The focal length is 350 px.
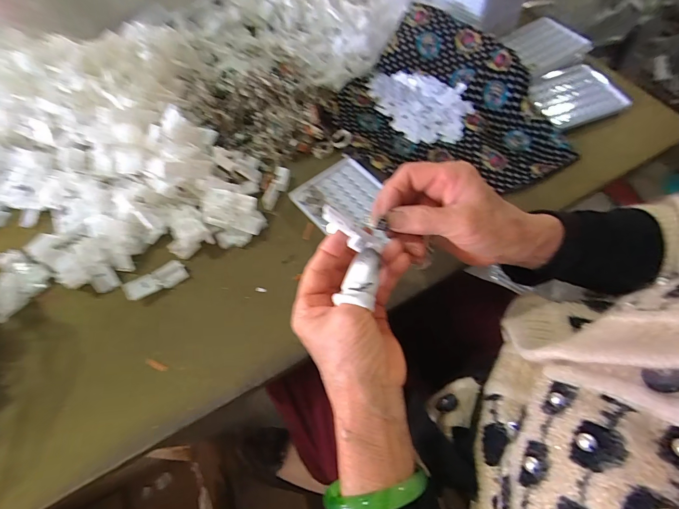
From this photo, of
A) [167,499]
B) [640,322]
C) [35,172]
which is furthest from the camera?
[167,499]

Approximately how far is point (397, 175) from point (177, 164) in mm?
238

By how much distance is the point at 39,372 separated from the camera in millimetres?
323

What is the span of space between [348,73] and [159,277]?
37.9cm

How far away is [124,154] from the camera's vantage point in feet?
1.250

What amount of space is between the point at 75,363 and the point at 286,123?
35.3 centimetres

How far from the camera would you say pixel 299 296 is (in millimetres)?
271

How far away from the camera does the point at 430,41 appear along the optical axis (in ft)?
1.583

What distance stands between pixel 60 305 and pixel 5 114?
24.1cm

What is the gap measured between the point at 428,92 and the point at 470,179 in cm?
28.2

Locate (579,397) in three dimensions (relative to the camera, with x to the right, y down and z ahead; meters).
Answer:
(0.136, 0.081, 0.198)

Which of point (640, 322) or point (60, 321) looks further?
point (60, 321)

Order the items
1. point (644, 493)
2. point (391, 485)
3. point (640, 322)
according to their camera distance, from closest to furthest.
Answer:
1. point (644, 493)
2. point (640, 322)
3. point (391, 485)

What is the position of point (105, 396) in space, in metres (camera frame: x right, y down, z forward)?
(-0.211, 0.128, 0.316)

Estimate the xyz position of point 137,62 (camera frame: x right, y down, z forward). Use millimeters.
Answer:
(-255, -242, 442)

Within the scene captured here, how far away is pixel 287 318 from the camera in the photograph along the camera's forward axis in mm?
351

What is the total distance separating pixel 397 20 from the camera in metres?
0.503

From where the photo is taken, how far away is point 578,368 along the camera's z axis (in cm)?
21.1

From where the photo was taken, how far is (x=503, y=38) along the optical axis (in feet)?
1.763

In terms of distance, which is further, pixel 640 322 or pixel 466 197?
pixel 466 197

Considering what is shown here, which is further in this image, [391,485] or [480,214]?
[480,214]

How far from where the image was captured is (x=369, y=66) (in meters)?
0.521

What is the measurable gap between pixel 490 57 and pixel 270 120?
305 millimetres
